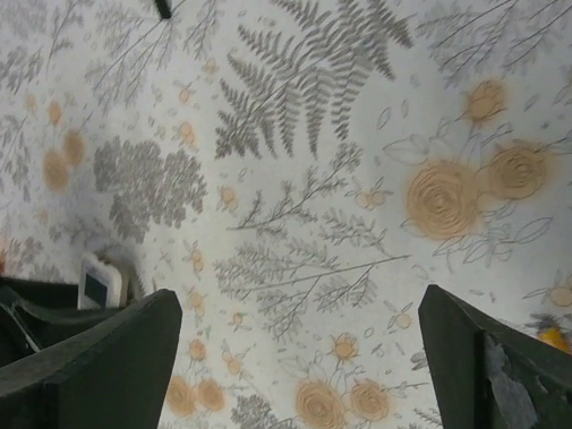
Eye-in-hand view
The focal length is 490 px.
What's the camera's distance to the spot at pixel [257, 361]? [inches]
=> 14 inches
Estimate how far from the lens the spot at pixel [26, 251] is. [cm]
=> 52 centimeters
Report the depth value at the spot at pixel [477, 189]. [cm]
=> 26 centimeters
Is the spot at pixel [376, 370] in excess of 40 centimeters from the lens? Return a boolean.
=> false
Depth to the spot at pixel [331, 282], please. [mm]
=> 317 millimeters
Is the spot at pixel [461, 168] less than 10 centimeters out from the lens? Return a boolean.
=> false
